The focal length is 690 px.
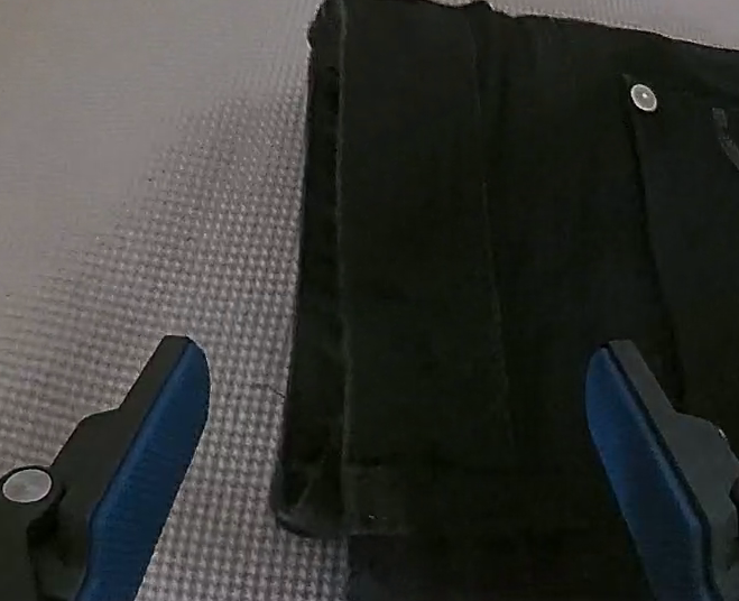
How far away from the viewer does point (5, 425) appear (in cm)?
17.2

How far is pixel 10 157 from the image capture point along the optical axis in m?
0.20

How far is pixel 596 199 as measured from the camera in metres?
0.18

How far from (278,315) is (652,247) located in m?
0.11

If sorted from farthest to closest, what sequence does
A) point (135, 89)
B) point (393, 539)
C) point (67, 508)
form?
point (135, 89), point (393, 539), point (67, 508)

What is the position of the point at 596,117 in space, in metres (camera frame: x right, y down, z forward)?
(0.068, -0.053, 0.193)

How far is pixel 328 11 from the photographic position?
7.02 inches

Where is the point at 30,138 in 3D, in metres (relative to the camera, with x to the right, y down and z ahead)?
(-0.112, -0.049, 0.202)

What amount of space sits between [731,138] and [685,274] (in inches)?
2.38

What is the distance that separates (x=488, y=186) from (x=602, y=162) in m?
0.04

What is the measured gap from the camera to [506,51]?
0.19 m

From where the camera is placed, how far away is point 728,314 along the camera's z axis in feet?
0.60

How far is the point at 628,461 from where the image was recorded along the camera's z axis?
0.310ft

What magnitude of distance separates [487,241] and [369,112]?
4.3cm

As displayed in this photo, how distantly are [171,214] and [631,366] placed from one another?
146 millimetres

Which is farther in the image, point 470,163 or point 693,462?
point 470,163

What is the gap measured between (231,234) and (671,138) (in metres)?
0.14

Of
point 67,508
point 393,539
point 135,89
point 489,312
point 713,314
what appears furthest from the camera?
point 135,89

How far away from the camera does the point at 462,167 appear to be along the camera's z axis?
16.8cm

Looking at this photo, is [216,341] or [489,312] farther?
[216,341]

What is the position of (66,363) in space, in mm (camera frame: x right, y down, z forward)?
(-85, 21, 181)

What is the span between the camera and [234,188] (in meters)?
0.21
